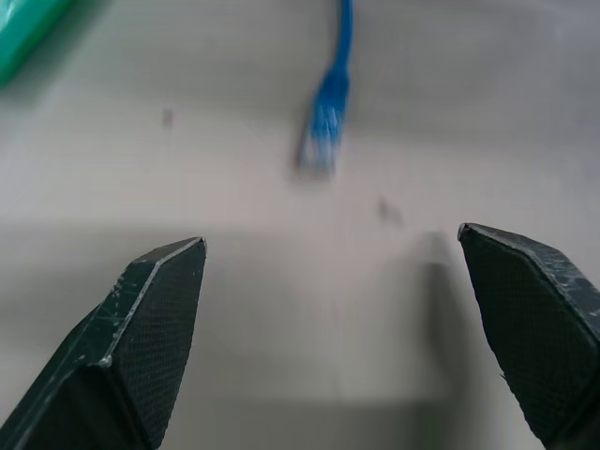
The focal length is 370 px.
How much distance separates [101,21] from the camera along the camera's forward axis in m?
0.138

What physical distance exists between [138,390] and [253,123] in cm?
8.4

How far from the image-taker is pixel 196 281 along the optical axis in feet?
0.297

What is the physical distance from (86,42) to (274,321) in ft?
0.395

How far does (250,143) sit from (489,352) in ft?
0.295

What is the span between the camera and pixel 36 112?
119 millimetres

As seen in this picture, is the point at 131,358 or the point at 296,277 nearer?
the point at 131,358

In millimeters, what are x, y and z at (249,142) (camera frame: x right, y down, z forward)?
(-16, -27, 117)

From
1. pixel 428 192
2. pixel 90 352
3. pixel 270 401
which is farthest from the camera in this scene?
pixel 428 192

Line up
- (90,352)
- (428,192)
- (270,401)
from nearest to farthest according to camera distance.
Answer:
(90,352), (270,401), (428,192)

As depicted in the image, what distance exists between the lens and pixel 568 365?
60mm

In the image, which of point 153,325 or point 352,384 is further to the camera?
point 352,384

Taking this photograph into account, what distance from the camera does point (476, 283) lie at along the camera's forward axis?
0.088m

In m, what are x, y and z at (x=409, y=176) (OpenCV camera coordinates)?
(0.034, -0.016, 0.115)

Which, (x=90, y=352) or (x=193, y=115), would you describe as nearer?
(x=90, y=352)

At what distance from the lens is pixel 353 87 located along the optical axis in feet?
0.405

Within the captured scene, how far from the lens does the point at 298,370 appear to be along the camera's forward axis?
9.1cm

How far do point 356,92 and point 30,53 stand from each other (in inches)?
4.38

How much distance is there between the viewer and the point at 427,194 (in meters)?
0.113

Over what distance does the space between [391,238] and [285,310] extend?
0.037m

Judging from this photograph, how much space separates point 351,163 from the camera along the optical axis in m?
0.115

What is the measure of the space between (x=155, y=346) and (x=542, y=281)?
73 mm

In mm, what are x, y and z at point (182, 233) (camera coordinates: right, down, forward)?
(-33, 2, 104)
